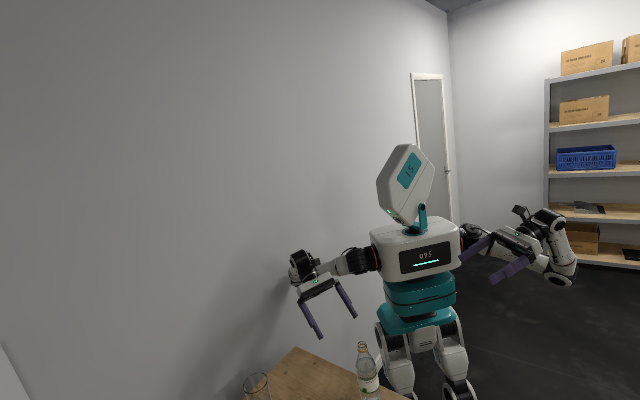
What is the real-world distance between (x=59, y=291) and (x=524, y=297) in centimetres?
312.3

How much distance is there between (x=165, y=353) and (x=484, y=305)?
8.381 ft

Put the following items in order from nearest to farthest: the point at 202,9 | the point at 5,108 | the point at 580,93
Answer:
the point at 5,108 → the point at 202,9 → the point at 580,93

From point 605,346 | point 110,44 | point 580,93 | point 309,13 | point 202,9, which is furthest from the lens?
point 580,93

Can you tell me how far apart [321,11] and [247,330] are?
1610 mm

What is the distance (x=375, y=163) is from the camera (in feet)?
6.663

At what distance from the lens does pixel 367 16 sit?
1913 millimetres

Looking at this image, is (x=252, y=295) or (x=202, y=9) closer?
(x=202, y=9)

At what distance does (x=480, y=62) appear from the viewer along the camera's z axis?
124.92 inches

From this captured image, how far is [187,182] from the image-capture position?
3.292 feet

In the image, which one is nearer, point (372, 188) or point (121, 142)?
point (121, 142)

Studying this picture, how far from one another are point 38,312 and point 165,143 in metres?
0.549

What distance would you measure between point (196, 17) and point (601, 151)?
10.655 feet

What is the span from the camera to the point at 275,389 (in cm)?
102.5

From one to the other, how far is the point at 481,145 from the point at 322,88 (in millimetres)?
2631

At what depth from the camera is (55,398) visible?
747 millimetres

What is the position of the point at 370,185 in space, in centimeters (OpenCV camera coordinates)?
(34.4, -9.9, 198.2)

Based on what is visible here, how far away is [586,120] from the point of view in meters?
2.534

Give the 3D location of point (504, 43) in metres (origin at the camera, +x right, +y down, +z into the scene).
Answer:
(1.902, -1.613, 3.001)

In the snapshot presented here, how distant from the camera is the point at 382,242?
1112 mm

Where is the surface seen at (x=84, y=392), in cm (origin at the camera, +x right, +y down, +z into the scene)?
(-64.2, 52.4, 79.3)

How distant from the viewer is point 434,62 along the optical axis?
2.943 meters

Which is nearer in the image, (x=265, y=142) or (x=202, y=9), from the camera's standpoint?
(x=202, y=9)
